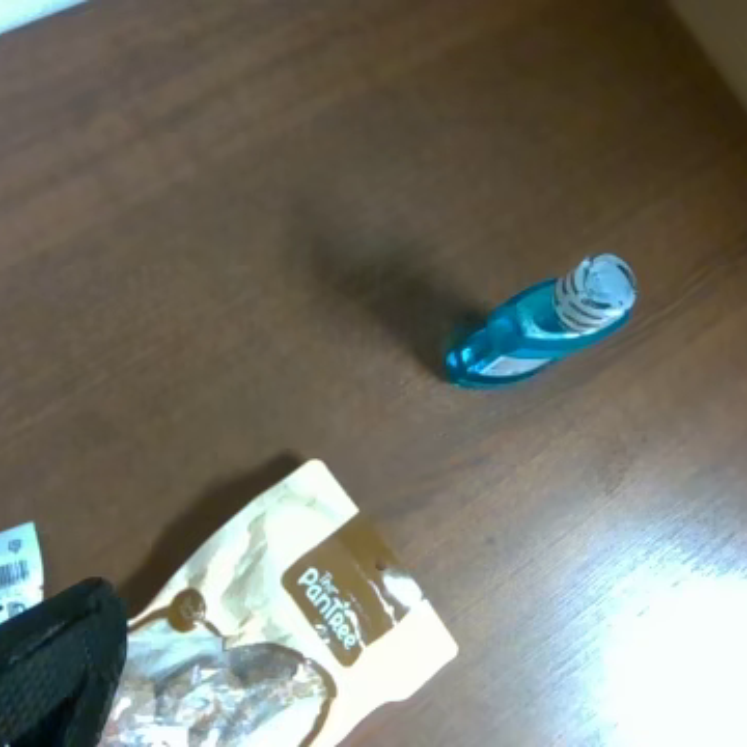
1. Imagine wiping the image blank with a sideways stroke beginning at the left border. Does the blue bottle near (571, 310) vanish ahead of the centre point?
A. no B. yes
A.
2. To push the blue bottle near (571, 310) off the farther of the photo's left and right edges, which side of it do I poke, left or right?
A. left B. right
B.
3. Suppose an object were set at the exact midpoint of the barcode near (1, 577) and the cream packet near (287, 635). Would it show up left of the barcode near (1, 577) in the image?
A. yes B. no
B.
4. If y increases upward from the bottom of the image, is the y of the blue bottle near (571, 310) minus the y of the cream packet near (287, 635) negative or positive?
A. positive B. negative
A.
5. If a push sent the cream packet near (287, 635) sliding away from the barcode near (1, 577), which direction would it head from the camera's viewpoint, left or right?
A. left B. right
B.
